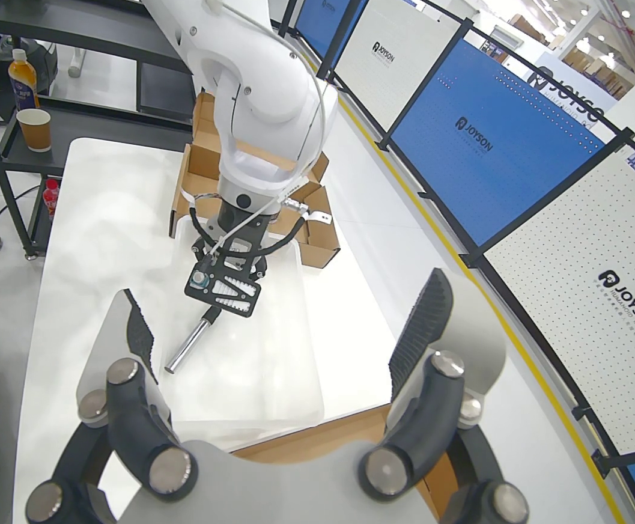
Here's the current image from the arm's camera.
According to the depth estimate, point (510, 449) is 1.28 metres from the camera.
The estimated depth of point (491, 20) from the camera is 3.48 metres.
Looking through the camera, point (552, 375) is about 1.70 metres away.
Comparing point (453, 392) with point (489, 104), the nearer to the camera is point (453, 392).
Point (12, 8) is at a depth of 0.47 metres.
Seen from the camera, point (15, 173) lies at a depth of 1.09 metres.
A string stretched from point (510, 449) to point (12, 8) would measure 2.15 metres.
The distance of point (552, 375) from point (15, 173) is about 2.93 metres.
